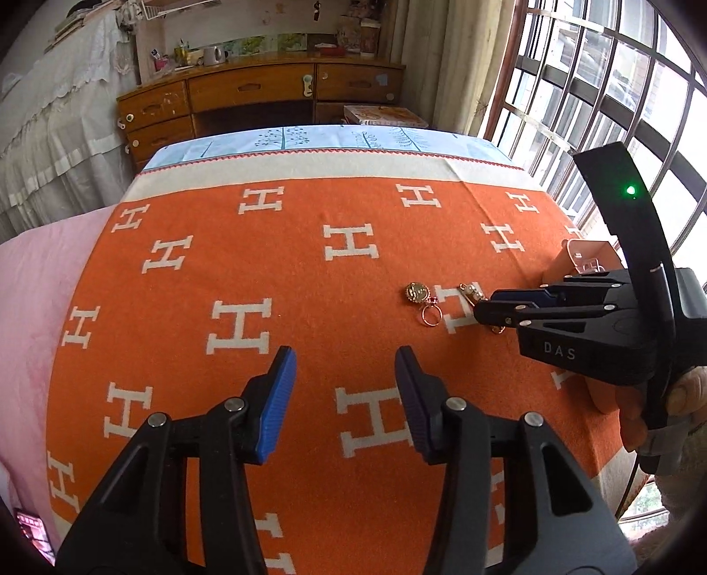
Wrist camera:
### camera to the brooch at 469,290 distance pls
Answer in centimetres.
Approx. 21.2 centimetres

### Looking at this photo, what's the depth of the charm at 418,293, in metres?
Approx. 0.205 metres

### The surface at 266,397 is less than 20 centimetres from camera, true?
Yes

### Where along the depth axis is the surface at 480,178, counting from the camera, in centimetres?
Approx. 34.8 centimetres

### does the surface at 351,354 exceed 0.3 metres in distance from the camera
No

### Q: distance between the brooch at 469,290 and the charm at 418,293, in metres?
Approx. 0.048 metres

